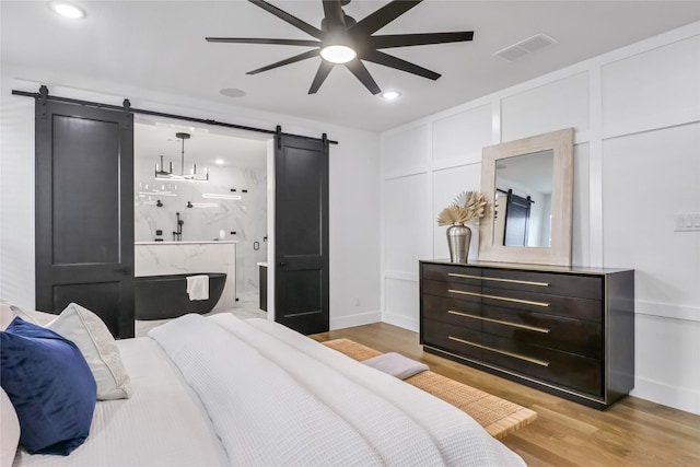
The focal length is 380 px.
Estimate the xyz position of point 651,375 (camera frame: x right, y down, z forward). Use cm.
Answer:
(216, 102, 274)

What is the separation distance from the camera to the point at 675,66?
2656 millimetres

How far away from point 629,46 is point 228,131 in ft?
11.9

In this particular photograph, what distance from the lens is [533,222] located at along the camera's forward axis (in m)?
3.37

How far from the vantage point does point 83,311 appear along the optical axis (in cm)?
159

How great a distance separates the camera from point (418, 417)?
1.24 meters

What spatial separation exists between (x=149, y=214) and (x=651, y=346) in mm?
7713

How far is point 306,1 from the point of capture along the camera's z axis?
228 cm

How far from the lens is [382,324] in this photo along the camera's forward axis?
504cm

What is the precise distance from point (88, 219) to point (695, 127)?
4705 mm

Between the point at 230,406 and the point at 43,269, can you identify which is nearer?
the point at 230,406

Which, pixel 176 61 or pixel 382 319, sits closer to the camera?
pixel 176 61

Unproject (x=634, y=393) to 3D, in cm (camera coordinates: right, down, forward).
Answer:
(209, 117, 281)

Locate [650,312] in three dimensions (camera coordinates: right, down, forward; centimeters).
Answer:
(215, 56, 274)

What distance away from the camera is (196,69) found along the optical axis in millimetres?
3186

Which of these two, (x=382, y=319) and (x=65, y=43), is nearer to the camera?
(x=65, y=43)

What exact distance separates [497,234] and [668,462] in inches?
81.2

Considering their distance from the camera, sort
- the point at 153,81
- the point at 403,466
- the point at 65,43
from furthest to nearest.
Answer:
1. the point at 153,81
2. the point at 65,43
3. the point at 403,466

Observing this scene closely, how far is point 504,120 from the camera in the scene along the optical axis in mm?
3715

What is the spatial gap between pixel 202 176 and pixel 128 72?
4658mm

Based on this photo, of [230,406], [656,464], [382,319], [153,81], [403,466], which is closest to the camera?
[403,466]

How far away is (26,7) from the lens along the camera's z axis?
2291 millimetres

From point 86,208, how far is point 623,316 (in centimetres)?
435
